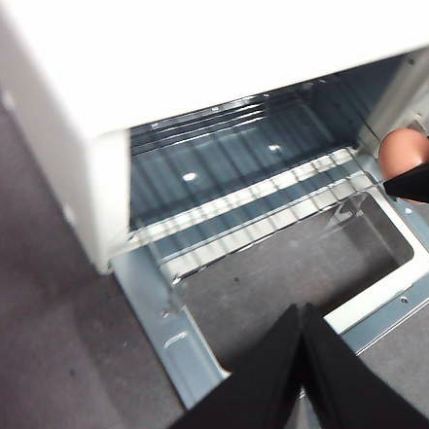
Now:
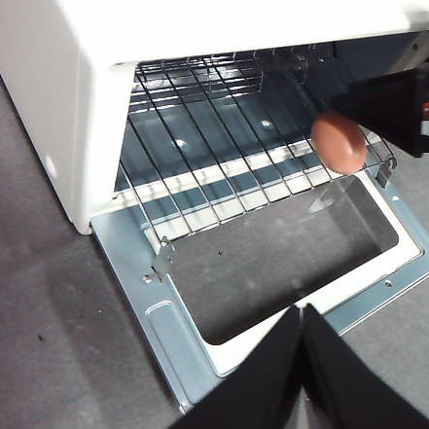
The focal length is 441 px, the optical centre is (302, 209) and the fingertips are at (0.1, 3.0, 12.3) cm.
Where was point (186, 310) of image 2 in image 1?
[203, 340]
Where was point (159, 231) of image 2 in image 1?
[174, 265]
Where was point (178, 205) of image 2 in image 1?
[192, 239]
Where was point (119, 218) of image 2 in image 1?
[136, 256]
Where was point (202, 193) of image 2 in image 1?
[214, 224]
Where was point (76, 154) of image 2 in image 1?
[86, 206]
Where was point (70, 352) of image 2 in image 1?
[100, 385]
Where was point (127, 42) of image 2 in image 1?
[114, 111]
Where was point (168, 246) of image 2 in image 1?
[180, 283]
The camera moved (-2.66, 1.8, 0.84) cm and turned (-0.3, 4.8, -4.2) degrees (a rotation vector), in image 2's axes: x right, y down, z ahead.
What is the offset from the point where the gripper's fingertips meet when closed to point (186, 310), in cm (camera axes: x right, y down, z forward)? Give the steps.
Match in image 1: (203, 340)
Lens distortion: small
Corrected for the turn = (203, 340) rotated by (0.3, -4.8, 4.2) degrees = (154, 331)
Shift in x = 154 - 186 = -32 px
Pixels from centre = 154 - 302 = -148 px
Depth = (focal length × move right - pixels from centre × move ahead) / shift = (441 × (-2.66) - (-148) × 0.84) / (-32) = (-1173.06 - (-124.32)) / (-32) = -1048.74 / (-32) = 32.8 cm
Right of the camera = (x - centre x) × depth / focal length = (186 - 302) × 32.8 / 441 = -8.6 cm
Down from the camera = (y - centre y) × depth / focal length = (310 - 209) × 32.8 / 441 = 7.5 cm
Offset = (right, down, depth) - fingertips = (-8.6, 7.5, 32.8) - (0.1, 3.0, 12.3) = (-8.7, 4.5, 20.5) cm
If I closed now, would that point be between the fingertips? no
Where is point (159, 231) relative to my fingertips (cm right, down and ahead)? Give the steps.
Match in image 1: (174, 265)
Lens distortion: small
Corrected for the turn = (174, 265) rotated by (0.3, -4.8, 4.2) degrees = (129, 253)
Shift in x = 129 - 159 = -30 px
Pixels from centre = 129 - 302 = -173 px
Depth = (focal length × move right - pixels from centre × move ahead) / shift = (441 × (-2.66) - (-173) × 0.84) / (-30) = (-1173.06 - (-145.32)) / (-30) = -1027.74 / (-30) = 34.3 cm
Right of the camera = (x - centre x) × depth / focal length = (159 - 302) × 34.3 / 441 = -11.1 cm
Down from the camera = (y - centre y) × depth / focal length = (231 - 209) × 34.3 / 441 = 1.7 cm
Offset = (right, down, depth) - fingertips = (-11.1, 1.7, 34.3) - (0.1, 3.0, 12.3) = (-11.2, -1.3, 22.0) cm
If I closed now, would that point be between the fingertips? no
